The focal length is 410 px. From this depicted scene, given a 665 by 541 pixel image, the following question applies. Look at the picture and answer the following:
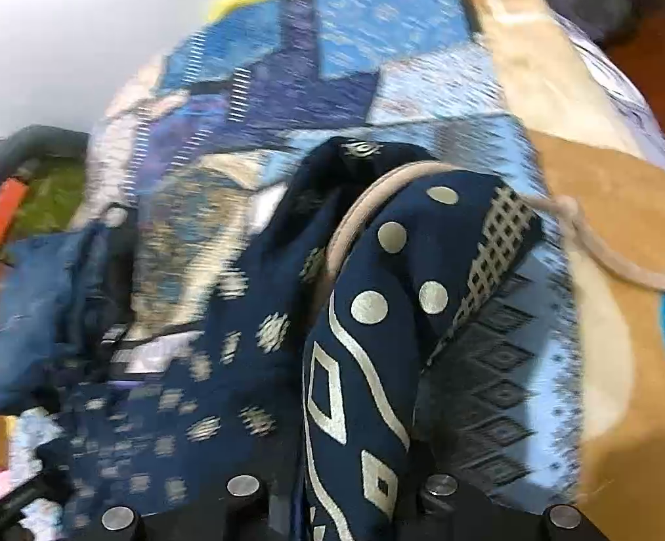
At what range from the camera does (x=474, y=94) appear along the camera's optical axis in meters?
0.333

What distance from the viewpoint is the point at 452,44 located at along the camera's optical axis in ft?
1.302

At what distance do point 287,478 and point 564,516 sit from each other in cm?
6.1

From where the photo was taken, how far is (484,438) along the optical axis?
12.5cm

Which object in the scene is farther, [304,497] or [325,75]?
[325,75]

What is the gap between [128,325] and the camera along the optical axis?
0.365 meters

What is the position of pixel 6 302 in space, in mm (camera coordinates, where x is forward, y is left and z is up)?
(448, 475, -32)

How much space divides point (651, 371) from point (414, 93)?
0.334 meters

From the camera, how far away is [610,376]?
12.2cm

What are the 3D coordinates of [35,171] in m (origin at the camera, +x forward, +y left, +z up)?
(1.311, 1.220, 0.440)

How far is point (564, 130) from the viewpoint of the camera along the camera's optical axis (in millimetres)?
279

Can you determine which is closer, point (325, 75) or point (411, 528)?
point (411, 528)

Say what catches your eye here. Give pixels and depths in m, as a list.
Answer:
- bed (636, 366): 0.120 m
- navy printed garment (360, 334): 0.086 m
- patchwork bedspread (346, 25): 0.468 m

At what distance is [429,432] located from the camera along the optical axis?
13.4cm

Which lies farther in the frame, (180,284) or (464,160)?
(180,284)

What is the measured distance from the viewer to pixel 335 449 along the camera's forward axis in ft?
0.256

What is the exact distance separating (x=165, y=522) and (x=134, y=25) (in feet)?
5.110

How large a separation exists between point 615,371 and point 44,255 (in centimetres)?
61.8
